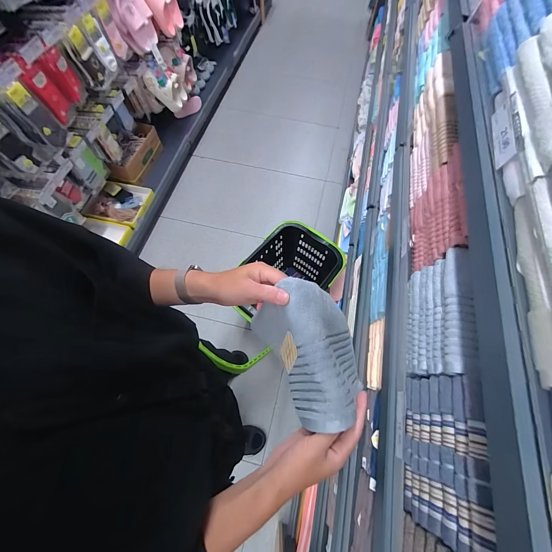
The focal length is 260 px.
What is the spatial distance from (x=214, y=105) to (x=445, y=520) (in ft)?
8.726

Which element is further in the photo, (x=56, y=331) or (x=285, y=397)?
(x=285, y=397)

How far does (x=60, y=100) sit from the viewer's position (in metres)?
1.084

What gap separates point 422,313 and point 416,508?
285 millimetres

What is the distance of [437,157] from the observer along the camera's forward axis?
0.541 meters

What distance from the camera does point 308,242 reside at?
1.331 metres

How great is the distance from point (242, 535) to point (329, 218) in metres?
1.740

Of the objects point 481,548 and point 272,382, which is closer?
point 481,548

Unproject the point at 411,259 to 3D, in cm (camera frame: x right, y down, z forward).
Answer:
(30.3, -3.8, 57.4)

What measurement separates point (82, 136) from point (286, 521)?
6.377ft

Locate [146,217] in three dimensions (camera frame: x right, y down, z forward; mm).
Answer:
(-776, -357, 1593)

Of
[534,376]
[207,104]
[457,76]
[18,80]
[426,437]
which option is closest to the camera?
[534,376]

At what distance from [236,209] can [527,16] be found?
161.4 cm

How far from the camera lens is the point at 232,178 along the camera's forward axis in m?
1.913

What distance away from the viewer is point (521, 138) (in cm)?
30.9

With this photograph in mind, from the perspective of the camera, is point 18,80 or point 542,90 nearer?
point 542,90

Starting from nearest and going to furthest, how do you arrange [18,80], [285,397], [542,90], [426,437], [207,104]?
[542,90] < [426,437] < [18,80] < [285,397] < [207,104]

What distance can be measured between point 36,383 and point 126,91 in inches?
63.76

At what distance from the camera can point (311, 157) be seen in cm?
218.0

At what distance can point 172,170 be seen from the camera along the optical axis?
186.0cm

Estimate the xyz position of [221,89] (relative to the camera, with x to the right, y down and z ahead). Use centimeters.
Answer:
(-46.8, -162.5, 228.5)

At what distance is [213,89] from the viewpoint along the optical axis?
2.194 metres

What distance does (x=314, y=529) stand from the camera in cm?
93.4
